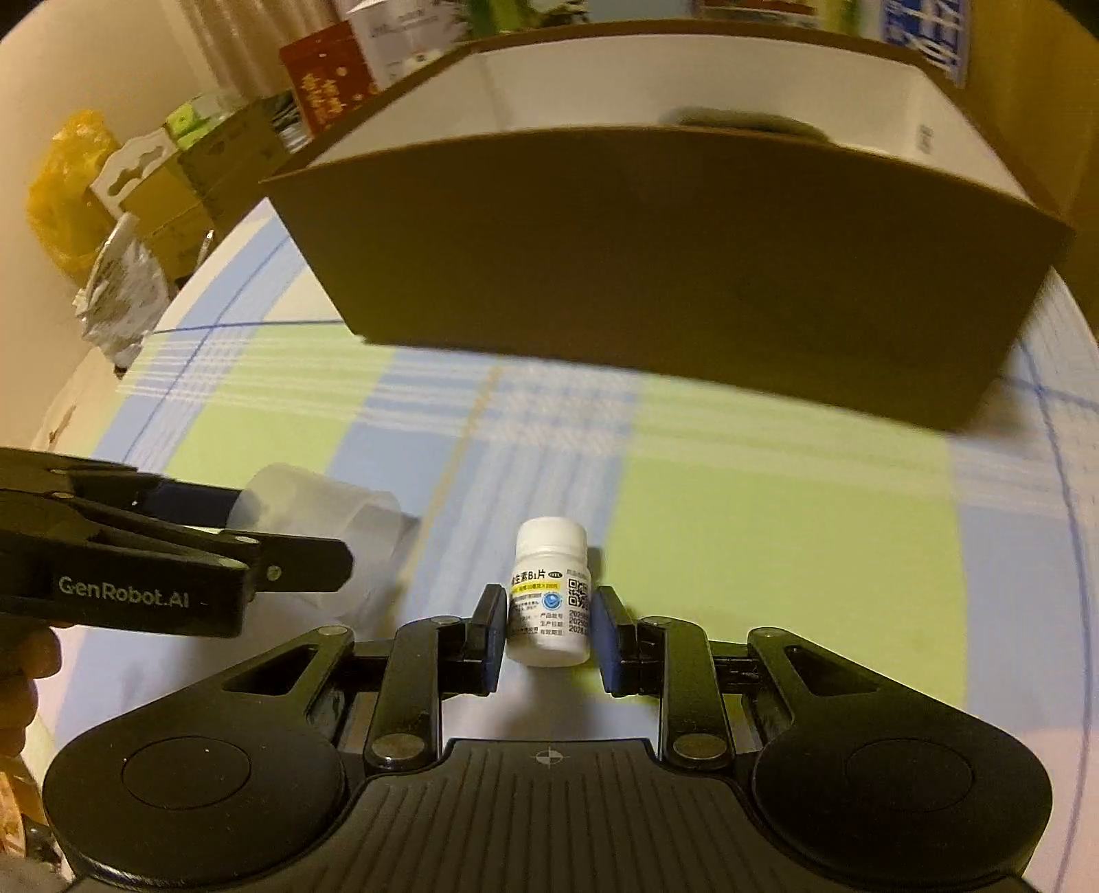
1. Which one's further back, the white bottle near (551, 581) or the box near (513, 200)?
The box
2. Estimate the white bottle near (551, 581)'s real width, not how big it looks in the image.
Roughly 0.022 m
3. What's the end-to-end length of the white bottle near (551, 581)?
Roughly 0.043 m
